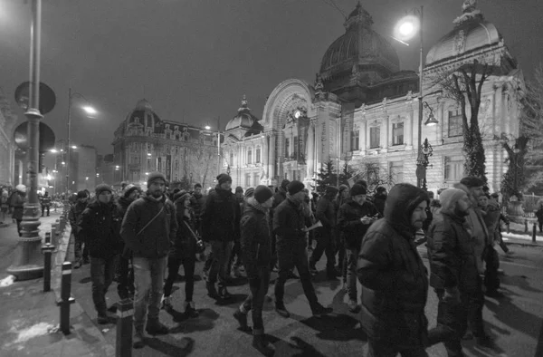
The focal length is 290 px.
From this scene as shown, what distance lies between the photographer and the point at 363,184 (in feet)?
18.4

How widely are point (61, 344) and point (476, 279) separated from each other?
17.6 ft

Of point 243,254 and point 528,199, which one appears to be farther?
point 528,199

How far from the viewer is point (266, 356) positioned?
365 centimetres

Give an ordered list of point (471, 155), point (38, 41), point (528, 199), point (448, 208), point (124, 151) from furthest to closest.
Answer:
1. point (124, 151)
2. point (528, 199)
3. point (471, 155)
4. point (38, 41)
5. point (448, 208)

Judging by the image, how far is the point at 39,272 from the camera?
684 centimetres

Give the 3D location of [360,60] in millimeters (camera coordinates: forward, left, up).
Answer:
(45781, -13878, 18387)

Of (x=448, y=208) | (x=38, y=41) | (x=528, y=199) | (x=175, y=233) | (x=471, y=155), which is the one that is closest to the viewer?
(x=448, y=208)

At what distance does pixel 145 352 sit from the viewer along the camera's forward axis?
372 cm

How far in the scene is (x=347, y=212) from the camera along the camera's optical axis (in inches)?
203

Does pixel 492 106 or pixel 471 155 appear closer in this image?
pixel 471 155

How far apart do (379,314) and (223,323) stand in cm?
306

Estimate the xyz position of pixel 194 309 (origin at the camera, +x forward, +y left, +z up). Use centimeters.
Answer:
(488, 128, -217)

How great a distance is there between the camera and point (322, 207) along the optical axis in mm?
6957

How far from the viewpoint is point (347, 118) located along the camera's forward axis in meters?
39.1

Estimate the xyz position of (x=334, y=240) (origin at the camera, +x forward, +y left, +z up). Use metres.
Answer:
(7.26, -1.55, -1.53)

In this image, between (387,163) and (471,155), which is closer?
(471,155)

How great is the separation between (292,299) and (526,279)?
560cm

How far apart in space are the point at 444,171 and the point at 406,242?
104ft

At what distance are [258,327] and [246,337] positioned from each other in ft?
1.50

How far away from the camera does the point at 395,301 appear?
2.23 meters

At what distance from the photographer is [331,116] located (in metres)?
39.2

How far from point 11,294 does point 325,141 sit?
35806 mm
